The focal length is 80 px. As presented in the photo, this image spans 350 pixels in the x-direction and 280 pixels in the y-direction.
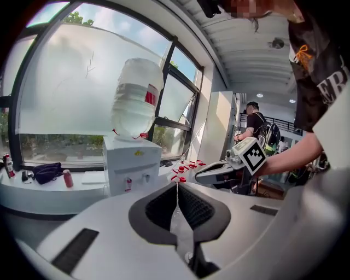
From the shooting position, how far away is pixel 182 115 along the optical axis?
1.560 metres

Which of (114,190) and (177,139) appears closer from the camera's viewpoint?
(114,190)

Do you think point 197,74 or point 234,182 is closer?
point 234,182

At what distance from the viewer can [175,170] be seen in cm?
101.2

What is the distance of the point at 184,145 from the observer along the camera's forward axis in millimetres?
1805

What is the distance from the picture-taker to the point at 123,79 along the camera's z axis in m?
0.313

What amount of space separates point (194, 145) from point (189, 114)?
669 millimetres

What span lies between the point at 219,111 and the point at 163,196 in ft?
5.191

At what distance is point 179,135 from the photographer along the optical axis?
5.537ft

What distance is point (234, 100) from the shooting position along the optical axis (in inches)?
51.56

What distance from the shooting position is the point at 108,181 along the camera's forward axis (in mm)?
298

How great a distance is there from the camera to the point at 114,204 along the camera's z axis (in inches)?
12.96

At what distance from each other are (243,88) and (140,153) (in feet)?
10.234

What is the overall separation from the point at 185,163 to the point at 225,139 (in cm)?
78.1

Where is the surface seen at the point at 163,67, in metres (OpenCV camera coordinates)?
(-0.183, -1.010, 0.910)

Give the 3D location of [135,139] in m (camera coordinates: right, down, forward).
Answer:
(-0.232, -0.006, 0.437)

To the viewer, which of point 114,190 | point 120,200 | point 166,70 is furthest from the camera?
point 166,70
